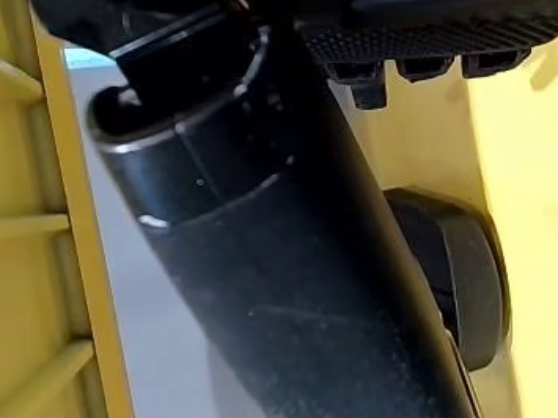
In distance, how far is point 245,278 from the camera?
0.065 m

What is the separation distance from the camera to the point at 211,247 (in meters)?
0.063

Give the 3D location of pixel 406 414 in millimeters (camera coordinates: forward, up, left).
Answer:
(74, -32, -20)

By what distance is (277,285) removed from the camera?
0.065 m

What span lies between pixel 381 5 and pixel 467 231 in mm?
297

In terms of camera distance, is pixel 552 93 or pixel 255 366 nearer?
pixel 255 366

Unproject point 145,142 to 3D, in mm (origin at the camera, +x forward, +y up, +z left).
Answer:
(58, 8, 15)

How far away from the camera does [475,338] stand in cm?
31.7

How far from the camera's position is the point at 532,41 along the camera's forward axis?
7.5cm

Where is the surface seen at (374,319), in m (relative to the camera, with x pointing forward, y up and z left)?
(0.067, -0.016, -0.014)

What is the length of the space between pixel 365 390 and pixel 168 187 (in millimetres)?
42

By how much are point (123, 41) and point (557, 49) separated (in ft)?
0.764

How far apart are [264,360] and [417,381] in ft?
0.077

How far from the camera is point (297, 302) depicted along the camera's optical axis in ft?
0.217

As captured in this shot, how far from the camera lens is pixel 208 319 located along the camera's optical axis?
0.227 ft

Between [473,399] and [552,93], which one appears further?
[552,93]

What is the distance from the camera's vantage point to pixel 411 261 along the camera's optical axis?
0.242ft

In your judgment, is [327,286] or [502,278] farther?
[502,278]

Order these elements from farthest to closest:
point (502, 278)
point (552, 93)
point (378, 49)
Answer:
point (502, 278), point (552, 93), point (378, 49)

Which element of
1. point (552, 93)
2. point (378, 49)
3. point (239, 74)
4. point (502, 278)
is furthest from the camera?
point (502, 278)

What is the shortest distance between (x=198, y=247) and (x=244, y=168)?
12 mm

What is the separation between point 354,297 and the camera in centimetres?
6.6

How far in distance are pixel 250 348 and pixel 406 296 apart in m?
0.024
